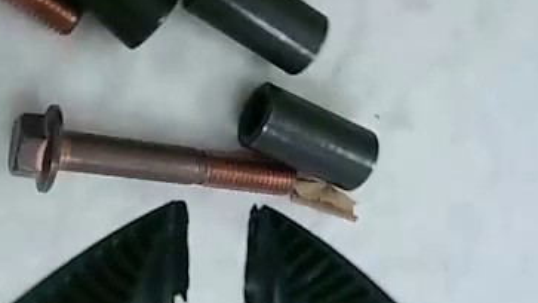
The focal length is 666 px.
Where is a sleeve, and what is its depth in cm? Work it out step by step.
Pixel: (308, 137)
Endpoints: (244, 108), (372, 170)
Span in pixels = √((372 - 244)² + (170 - 108)²) = 142 px
Real span ≈ 3.9 cm
Depth = focal length × real span / span in pixels = 666 × 3.9 / 142 = 18.3 cm
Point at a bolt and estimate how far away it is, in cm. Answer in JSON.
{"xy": [138, 157], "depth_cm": 16.8}
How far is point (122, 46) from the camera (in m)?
0.175
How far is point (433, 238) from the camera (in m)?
0.211
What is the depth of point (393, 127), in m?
0.201
